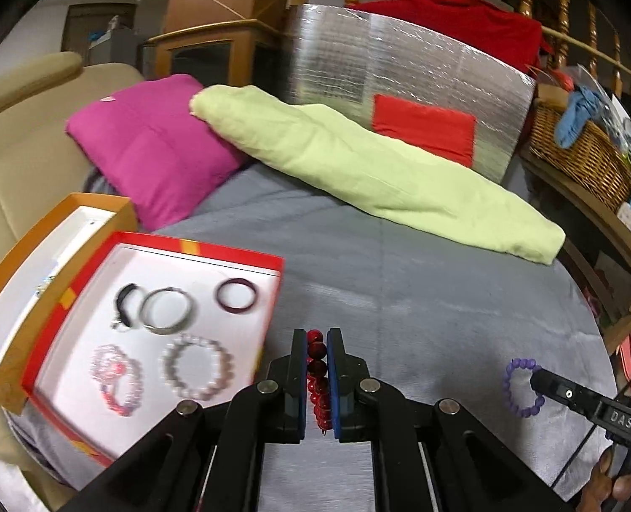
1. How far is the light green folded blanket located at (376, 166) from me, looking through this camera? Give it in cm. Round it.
About 44 cm.
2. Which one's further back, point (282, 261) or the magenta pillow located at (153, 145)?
The magenta pillow located at (153, 145).
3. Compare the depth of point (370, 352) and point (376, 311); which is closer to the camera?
Point (370, 352).
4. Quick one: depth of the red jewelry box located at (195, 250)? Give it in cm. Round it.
About 30 cm.
